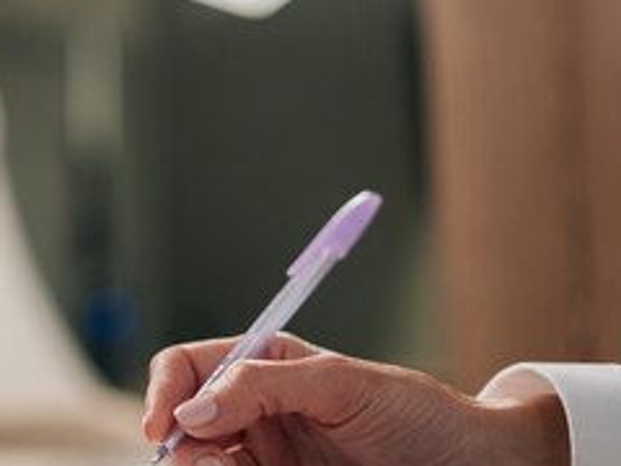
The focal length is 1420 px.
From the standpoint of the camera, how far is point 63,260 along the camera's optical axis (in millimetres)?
2174

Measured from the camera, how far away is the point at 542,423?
0.60 m

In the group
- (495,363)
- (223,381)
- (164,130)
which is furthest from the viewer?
(164,130)

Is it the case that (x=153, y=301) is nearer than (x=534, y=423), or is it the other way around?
(x=534, y=423)

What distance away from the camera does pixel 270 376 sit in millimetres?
556

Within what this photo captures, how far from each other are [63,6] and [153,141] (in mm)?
322

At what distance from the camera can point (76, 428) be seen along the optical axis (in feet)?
5.22

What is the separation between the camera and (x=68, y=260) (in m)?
2.17

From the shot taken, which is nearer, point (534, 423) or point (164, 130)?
point (534, 423)

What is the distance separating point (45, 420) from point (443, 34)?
776 mm

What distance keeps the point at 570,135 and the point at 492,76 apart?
3.9 inches

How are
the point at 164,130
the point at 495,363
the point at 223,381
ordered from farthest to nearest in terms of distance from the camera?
the point at 164,130, the point at 495,363, the point at 223,381

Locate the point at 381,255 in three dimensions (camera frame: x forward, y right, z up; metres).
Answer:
(1.41, 0.07, -0.02)

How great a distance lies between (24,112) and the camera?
2.23m

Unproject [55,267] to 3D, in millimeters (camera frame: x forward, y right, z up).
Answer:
(2192, -396, -55)

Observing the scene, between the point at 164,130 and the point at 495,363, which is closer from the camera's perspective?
the point at 495,363

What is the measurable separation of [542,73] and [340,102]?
0.52 meters

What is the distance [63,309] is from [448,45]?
119cm

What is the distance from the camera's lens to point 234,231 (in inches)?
69.4

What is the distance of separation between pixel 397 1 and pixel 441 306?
0.36m

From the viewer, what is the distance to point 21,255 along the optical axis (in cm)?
224

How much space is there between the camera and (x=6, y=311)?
228 cm

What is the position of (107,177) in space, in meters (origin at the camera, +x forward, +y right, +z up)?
(2.08, -0.30, 0.08)
